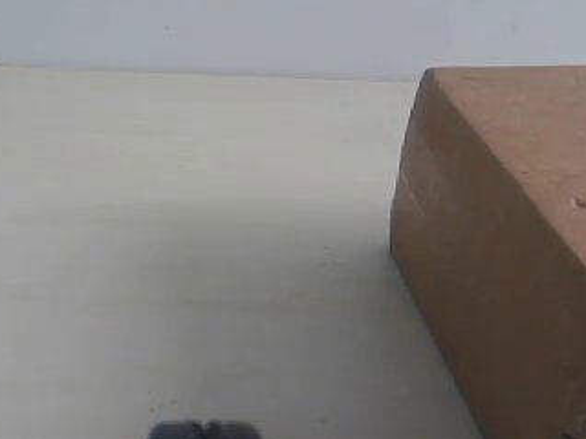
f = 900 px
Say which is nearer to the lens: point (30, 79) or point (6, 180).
point (6, 180)
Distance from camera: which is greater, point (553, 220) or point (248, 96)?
point (248, 96)
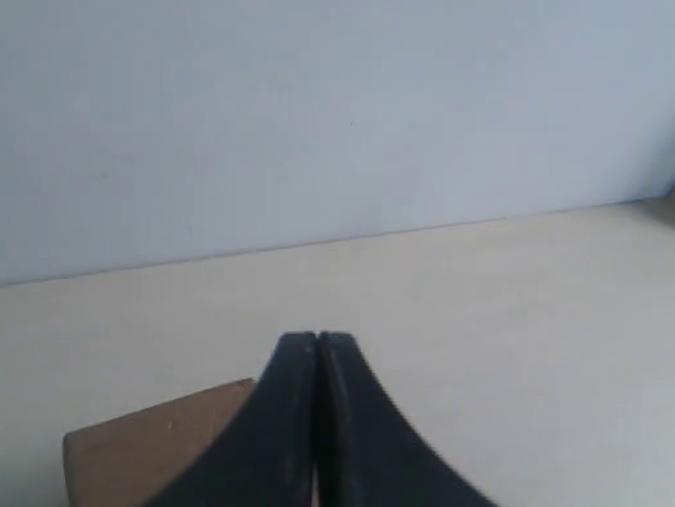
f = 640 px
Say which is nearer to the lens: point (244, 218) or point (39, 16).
point (39, 16)
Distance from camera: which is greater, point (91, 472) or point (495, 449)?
point (495, 449)
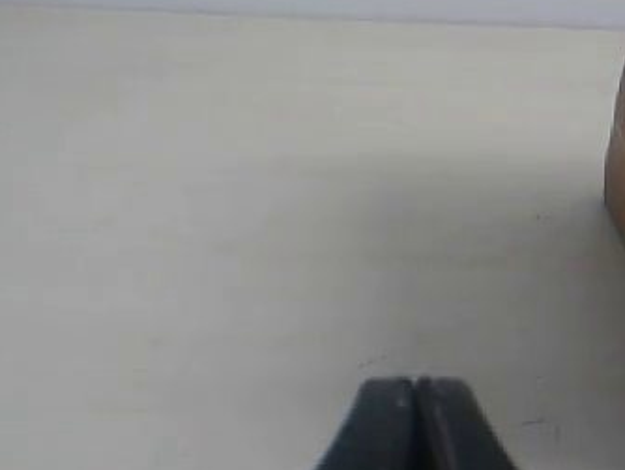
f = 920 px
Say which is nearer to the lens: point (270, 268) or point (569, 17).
point (270, 268)
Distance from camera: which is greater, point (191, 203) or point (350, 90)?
point (350, 90)
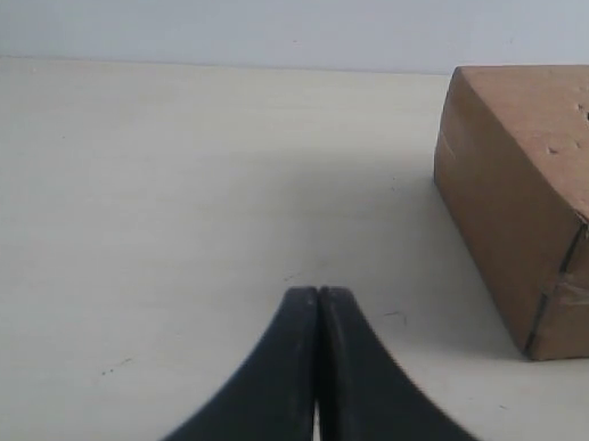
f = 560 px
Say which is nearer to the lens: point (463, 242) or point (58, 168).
point (463, 242)
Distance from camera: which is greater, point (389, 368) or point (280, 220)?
point (280, 220)
